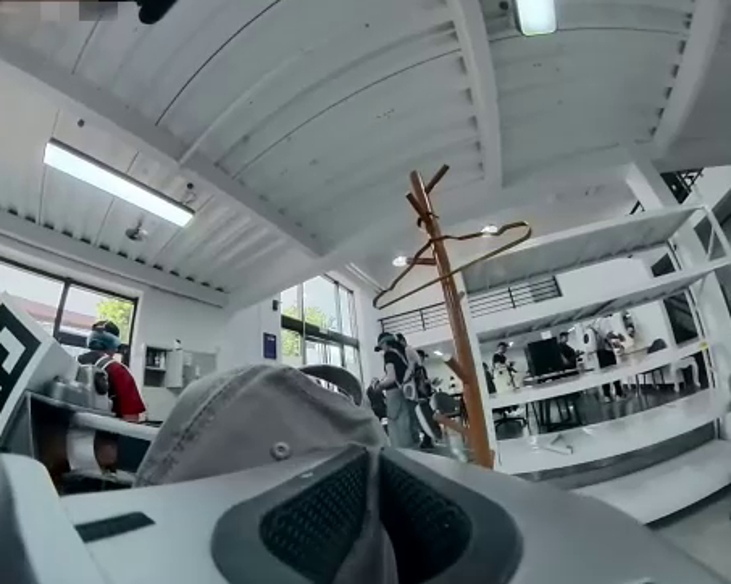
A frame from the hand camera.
<question>Estimate the distance from the camera to point (309,342). I need it in m. No need to be exact. Leave out the unit.</question>
<answer>5.3</answer>
<question>How far would I have to move to get from point (447,108) to point (370,183) in a straight line? I need it in m. No need to be exact. Leave out the unit.</question>
<answer>0.9</answer>
<question>Under 1 m from the camera, point (533,378)?</question>
<answer>no</answer>
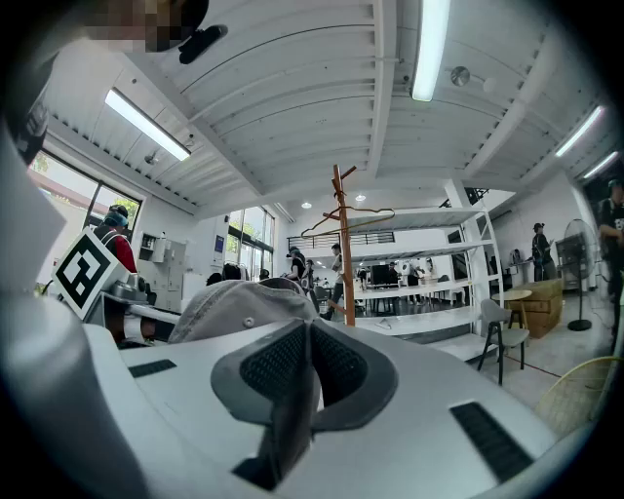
<question>Estimate the distance from the camera to point (207,149). I need it in m. No need to be exact. Leave out the unit.</question>
<answer>1.6</answer>
<question>How far would I have to move to get from point (243,133) to point (209,156) in a straight line? I need it in m. No need to be exact. Leave out the unit.</question>
<answer>0.7</answer>
<question>Under 0.9 m from the camera, point (231,152)?</question>
<answer>no</answer>
